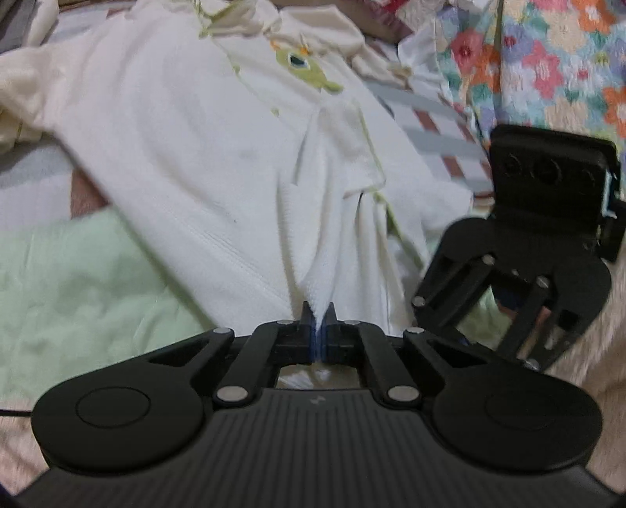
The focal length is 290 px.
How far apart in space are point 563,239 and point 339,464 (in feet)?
0.624

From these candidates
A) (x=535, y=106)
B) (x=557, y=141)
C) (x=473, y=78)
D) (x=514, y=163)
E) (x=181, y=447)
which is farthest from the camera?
(x=473, y=78)

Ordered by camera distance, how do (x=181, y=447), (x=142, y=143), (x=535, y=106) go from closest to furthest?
(x=181, y=447) → (x=142, y=143) → (x=535, y=106)

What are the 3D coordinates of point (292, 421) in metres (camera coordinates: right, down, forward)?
(-0.005, 0.038, 0.053)

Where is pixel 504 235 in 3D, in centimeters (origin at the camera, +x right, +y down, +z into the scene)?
(13.1, -0.5, 17.2)

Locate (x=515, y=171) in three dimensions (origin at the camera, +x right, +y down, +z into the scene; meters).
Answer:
(0.134, -0.048, 0.159)

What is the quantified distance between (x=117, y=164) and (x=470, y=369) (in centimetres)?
31.5

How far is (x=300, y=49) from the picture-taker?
0.463 meters

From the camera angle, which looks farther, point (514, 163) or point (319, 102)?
point (319, 102)

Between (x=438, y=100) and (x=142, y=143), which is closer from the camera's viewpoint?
(x=142, y=143)

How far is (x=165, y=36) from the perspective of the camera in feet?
1.067

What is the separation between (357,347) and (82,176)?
0.300m

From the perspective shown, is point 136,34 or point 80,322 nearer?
point 80,322

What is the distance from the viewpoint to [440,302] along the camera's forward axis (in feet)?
0.534

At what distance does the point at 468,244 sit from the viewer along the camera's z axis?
0.594 ft

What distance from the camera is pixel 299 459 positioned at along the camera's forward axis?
4.3 centimetres

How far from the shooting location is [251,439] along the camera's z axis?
0.155 feet

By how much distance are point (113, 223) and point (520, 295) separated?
1.003 feet

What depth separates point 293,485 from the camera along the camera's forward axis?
0.121ft

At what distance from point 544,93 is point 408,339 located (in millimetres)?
948

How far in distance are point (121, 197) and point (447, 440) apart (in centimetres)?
27.5

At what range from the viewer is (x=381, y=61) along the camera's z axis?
0.545m

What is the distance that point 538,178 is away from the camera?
0.145 m
